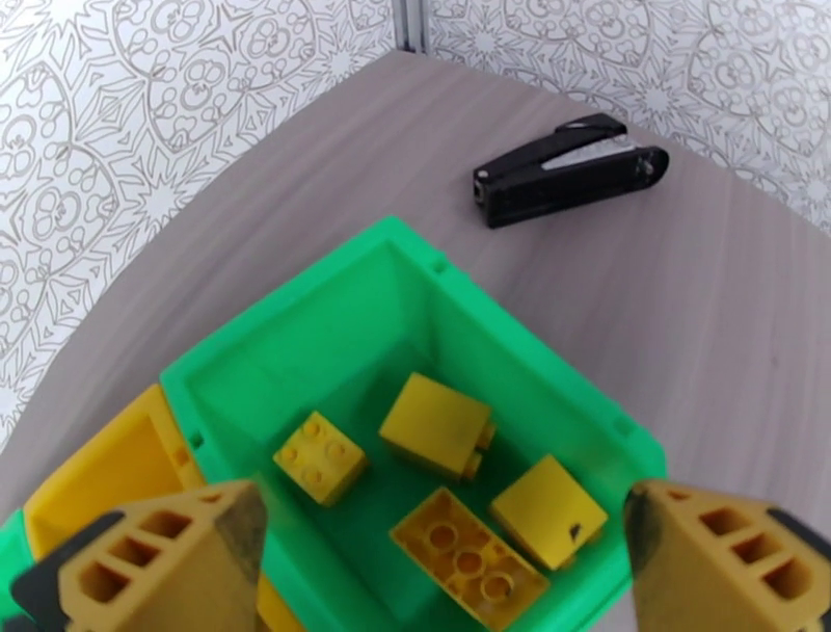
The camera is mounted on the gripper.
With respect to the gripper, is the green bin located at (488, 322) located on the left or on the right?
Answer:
right
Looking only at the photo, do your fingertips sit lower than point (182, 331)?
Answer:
yes
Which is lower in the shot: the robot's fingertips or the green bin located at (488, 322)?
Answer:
the robot's fingertips
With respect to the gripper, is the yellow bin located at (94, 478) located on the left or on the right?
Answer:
left
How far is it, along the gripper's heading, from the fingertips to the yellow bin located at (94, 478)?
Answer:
roughly 21 millimeters
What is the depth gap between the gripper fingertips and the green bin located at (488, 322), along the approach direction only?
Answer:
roughly 73 millimeters
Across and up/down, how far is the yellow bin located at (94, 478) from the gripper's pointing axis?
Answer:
left by 151 millimeters, down by 42 millimeters
